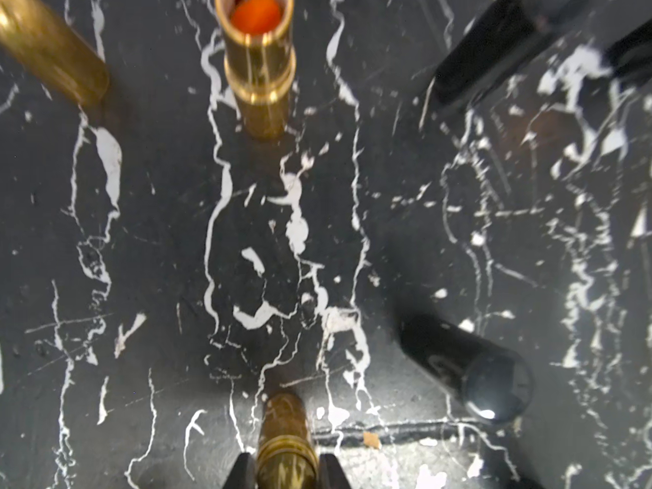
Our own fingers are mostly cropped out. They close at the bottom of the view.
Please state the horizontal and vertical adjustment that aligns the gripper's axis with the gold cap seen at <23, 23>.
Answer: 2.9 in left and 4.2 in up
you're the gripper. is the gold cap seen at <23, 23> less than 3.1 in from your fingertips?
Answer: no
